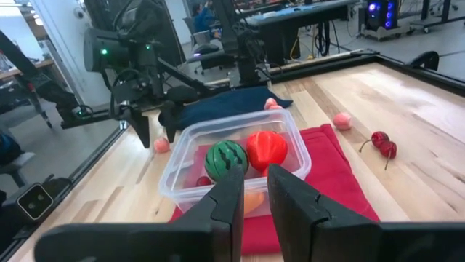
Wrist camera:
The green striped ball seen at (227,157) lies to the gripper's left.
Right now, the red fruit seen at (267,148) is 22 cm from the gripper tips.
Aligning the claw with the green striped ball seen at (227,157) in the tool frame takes 2 cm to the left and 8 cm down.
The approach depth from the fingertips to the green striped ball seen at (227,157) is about 18 cm.
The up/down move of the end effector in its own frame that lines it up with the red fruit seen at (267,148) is 8 cm down.
